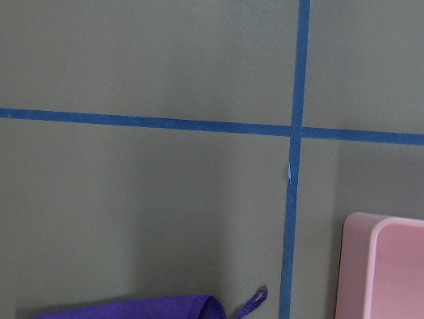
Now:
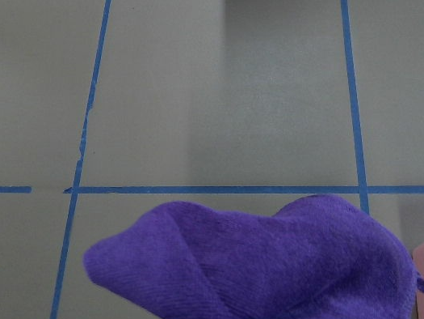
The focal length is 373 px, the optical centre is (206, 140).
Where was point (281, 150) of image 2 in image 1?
[193, 69]
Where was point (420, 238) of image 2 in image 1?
[358, 201]
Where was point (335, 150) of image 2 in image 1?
[267, 73]
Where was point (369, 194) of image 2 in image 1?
[303, 139]
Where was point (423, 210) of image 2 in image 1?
[370, 165]
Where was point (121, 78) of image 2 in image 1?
out of view
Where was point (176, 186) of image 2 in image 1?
[47, 111]
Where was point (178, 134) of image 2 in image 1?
[52, 35]
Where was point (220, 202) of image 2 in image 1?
[105, 137]
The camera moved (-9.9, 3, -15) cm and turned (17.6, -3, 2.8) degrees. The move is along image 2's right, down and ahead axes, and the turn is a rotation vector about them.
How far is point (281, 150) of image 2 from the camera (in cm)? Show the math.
Same point in image 1: (193, 69)
Lens distortion: small
With the camera's turn undone = (193, 69) rotated by (-17.6, 3, -2.8) degrees = (212, 185)
Shift in x = 212 - 281 = -69 px
Pixels from centre = 212 - 206 = 6 px
Depth = (focal length × move right - pixels from centre × move ahead) / shift = (373 × (-9.9) - 6 × (-15)) / (-69) = (-3692.7 - (-90)) / (-69) = -3602.7 / (-69) = 52.2 cm
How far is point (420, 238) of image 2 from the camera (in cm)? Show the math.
Same point in image 1: (358, 201)
Lens distortion: small
With the camera's turn undone = (358, 201) rotated by (-17.6, 3, -2.8) degrees = (405, 323)
Shift in y = 323 - 238 = 85 px
Pixels from centre = 323 - 140 = 183 px
Depth = (focal length × move down - pixels from centre × move ahead) / shift = (373 × 3 - 183 × (-15)) / 85 = (1119 - (-2745)) / 85 = 3864 / 85 = 45.5 cm
